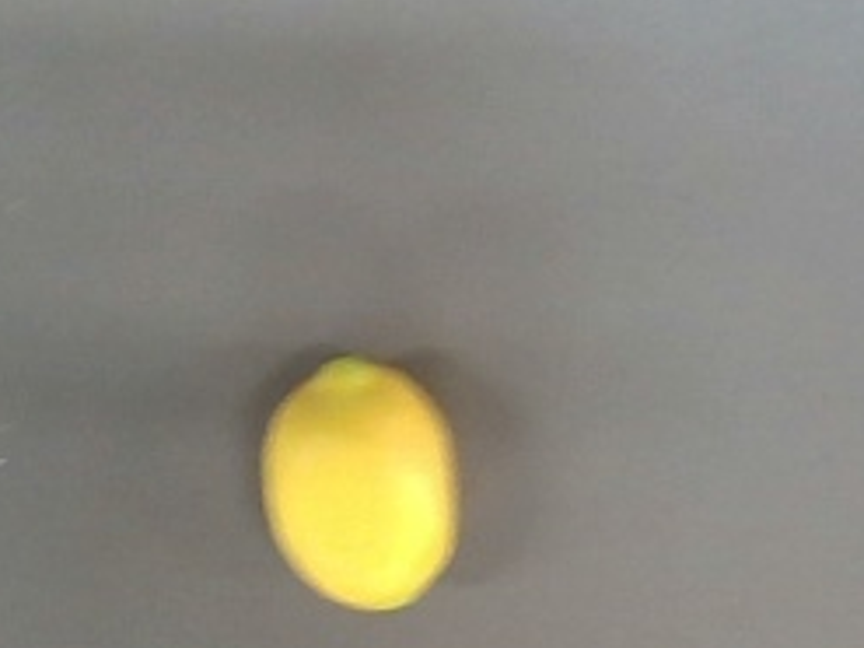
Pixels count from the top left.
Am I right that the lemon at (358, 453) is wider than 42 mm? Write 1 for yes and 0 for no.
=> 1
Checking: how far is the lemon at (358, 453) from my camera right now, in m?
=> 0.441 m.
